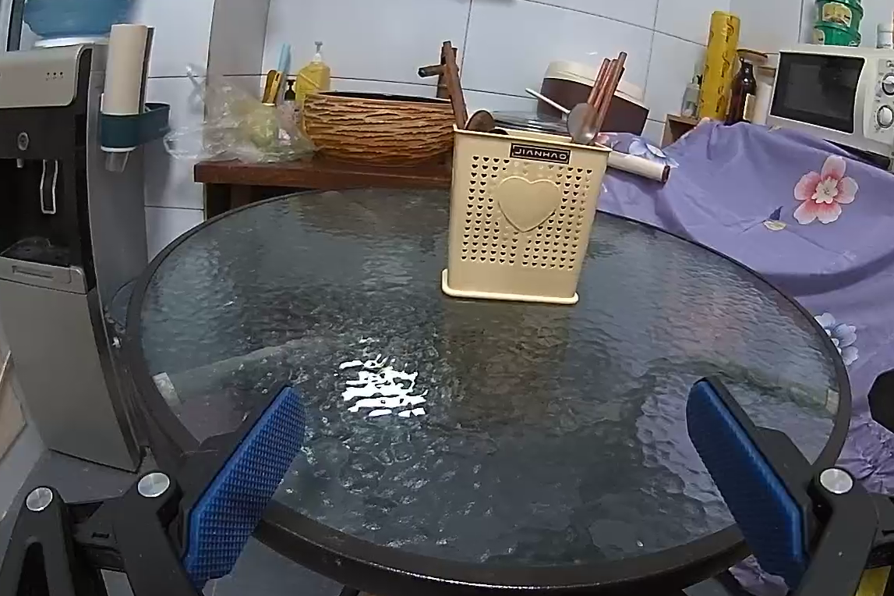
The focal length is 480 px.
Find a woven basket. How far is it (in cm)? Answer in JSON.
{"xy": [374, 127], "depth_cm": 93.2}
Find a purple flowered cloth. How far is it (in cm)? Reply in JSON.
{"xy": [888, 221], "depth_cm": 65.1}
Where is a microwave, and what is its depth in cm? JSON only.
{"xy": [842, 96], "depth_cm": 86.8}
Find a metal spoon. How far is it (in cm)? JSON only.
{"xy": [581, 119], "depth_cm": 45.4}
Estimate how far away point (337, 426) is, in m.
0.26
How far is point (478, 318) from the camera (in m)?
0.42
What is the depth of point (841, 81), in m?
0.87
